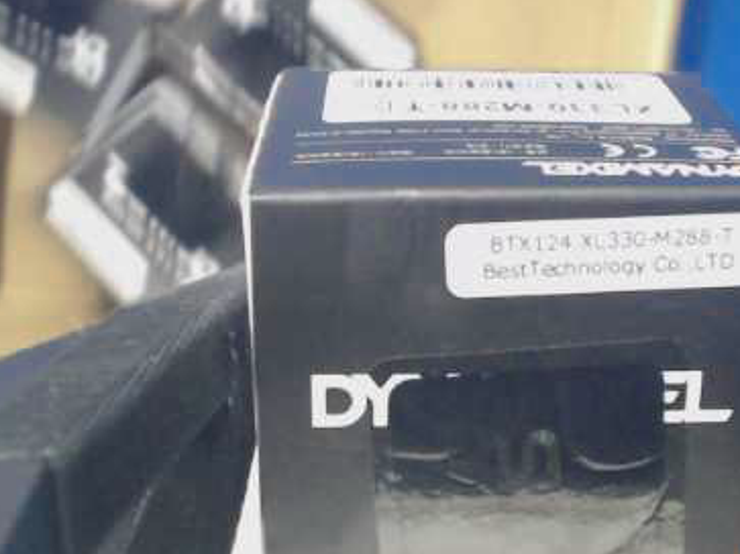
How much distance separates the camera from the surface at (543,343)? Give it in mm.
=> In camera coordinates, the surface at (543,343) has a depth of 134mm.
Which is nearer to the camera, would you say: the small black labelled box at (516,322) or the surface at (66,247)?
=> Comparing how far the small black labelled box at (516,322) and the surface at (66,247) are from the camera, the nearer is the small black labelled box at (516,322).
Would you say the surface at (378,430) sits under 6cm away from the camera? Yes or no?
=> no
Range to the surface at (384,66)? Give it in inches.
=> Looking through the camera, the surface at (384,66) is about 14.8in away.
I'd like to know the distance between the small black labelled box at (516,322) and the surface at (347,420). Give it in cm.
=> The distance from the small black labelled box at (516,322) to the surface at (347,420) is 2.1cm.
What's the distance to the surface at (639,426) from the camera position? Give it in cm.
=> The camera is separated from the surface at (639,426) by 13.7cm.
